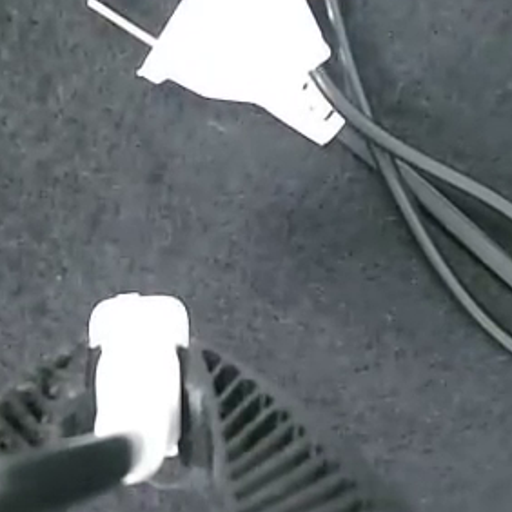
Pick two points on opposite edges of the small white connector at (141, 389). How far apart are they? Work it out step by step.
Real size: about 1.3 cm
Edges: (95, 389), (182, 389)
Apparent size = 182 - 95 = 87 px
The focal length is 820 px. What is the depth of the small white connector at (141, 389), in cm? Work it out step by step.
Depth = focal length * real size / apparent size = 820 * 1.3 / 87 = 12.3 cm
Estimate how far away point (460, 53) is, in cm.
15.9
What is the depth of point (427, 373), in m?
0.178
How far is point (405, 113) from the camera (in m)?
0.163
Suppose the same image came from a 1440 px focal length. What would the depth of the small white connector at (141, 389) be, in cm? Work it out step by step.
Depth = focal length * real size / apparent size = 1440 * 1.3 / 87 = 21.5 cm
